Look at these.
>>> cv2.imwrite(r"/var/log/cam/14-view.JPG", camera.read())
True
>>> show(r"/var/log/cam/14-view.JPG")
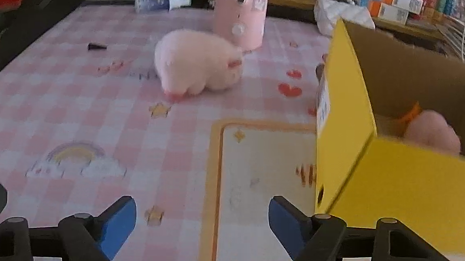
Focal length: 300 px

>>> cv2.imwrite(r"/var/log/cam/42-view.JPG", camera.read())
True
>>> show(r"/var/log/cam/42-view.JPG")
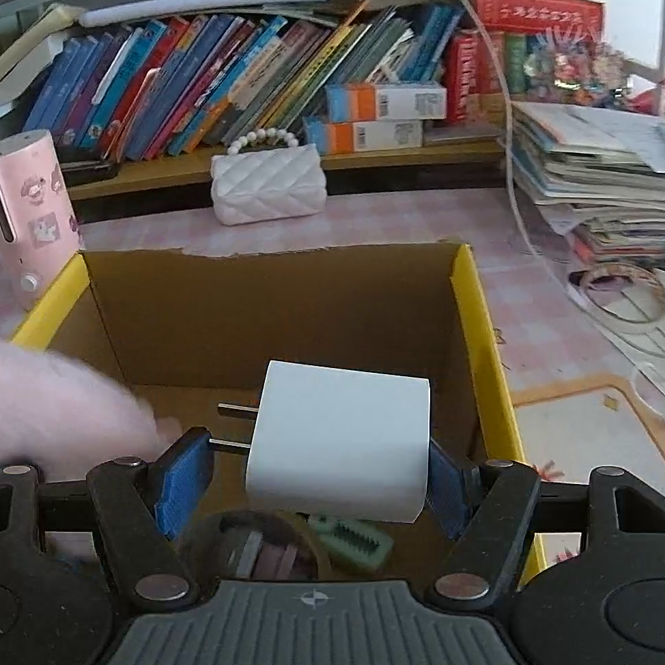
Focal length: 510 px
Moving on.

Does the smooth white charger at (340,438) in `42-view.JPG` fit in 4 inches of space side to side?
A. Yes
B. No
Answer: A
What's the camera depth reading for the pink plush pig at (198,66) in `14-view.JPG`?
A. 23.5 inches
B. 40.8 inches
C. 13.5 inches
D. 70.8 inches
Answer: C
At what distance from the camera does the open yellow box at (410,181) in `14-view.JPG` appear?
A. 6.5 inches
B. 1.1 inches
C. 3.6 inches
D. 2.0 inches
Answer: A
